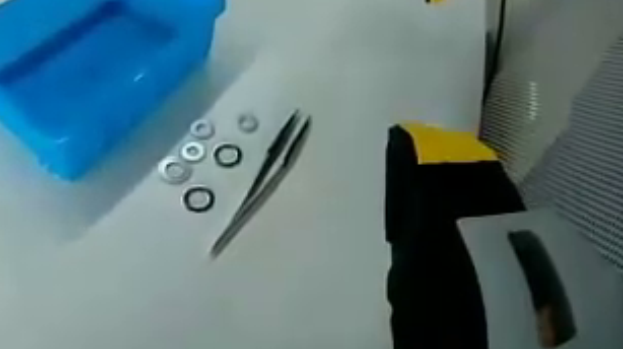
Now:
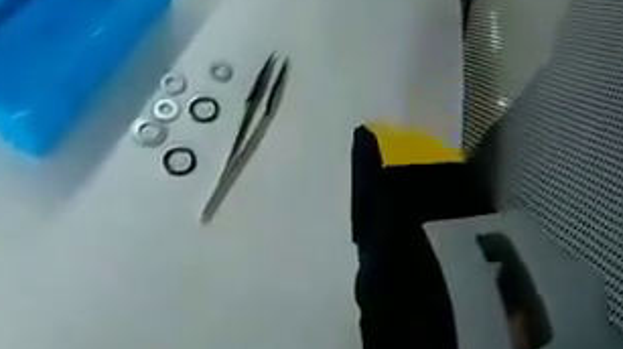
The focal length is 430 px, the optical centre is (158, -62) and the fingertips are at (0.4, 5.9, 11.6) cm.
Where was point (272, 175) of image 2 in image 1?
[284, 219]
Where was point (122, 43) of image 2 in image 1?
[159, 88]
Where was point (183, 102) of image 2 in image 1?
[209, 147]
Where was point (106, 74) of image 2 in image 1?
[141, 114]
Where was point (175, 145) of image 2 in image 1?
[197, 184]
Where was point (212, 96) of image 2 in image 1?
[236, 144]
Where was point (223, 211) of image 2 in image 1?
[234, 246]
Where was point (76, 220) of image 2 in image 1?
[98, 243]
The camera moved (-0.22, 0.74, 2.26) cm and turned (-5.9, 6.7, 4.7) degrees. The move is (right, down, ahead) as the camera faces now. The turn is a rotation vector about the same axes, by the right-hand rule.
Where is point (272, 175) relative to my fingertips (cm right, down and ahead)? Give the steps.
Same point in image 1: (284, 219)
Lens distortion: too large to triangulate
Depth ≈ 19.6 cm
Right of the camera ≈ 6.0 cm
Down from the camera ≈ 12.5 cm
Offset = (right, down, depth) - fingertips = (6.0, 12.5, 19.6) - (0.4, 5.9, 11.6) = (5.6, 6.6, 8.0) cm
Would the fingertips close on that exact spot? no
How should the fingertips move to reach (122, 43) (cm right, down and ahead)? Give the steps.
Same point in image 1: (159, 88)
Lens distortion: small
Without the rotation = (159, 88) rotated by (5.9, -6.7, -4.7) degrees = (119, 42)
Shift in x = 119 - 122 = -3 px, too small to triangulate
Depth ≈ 25.1 cm
Right of the camera ≈ -2.1 cm
Down from the camera ≈ 6.3 cm
Offset = (right, down, depth) - fingertips = (-2.1, 6.3, 25.1) - (0.4, 5.9, 11.6) = (-2.5, 0.4, 13.5) cm
Would the fingertips close on that exact spot? no
